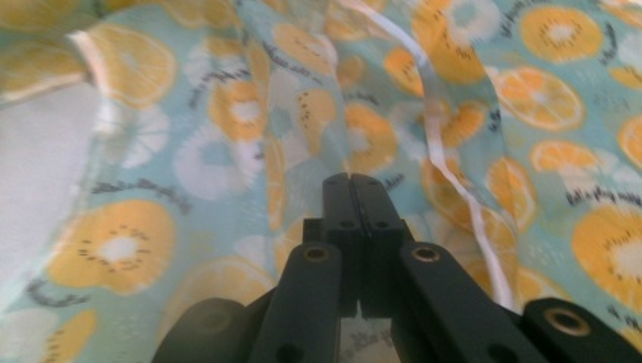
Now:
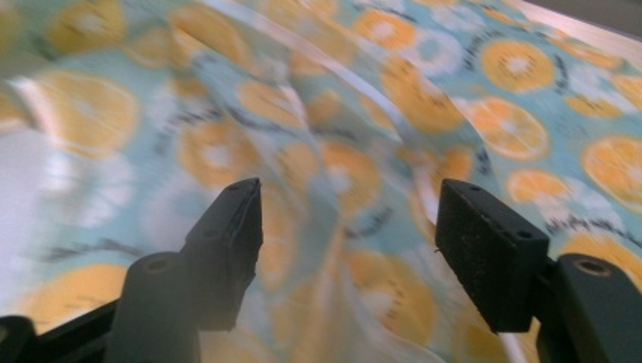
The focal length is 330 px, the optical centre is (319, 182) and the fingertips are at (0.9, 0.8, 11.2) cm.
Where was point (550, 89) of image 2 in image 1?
[594, 60]
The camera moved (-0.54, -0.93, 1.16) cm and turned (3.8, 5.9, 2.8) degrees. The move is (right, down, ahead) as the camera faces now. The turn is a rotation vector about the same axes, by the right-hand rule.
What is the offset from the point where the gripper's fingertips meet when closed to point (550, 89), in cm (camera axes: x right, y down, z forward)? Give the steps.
Same point in image 1: (594, 60)
Lens distortion: small
Without the rotation = (594, 60) rotated by (-3.8, -5.9, -2.8) degrees = (531, 81)
Parallax in x = 531 - 550 = -19 px
Pixels from centre = 531 - 319 = 212 px
Depth = (focal length * move right - pixels from centre * move ahead) / parallax = (330 * (-0.54) - 212 * 1.16) / (-19) = (-178.2 - 245.92) / (-19) = -424.12 / (-19) = 22.3 cm
Right of the camera: about 15.8 cm
Down from the camera: about -6.3 cm
From the fingertips = (right, down, depth) - fingertips = (15.8, -6.3, 22.3) - (0.9, 0.8, 11.2) = (14.9, -7.1, 11.1) cm
Is that point where the fingertips would close? no
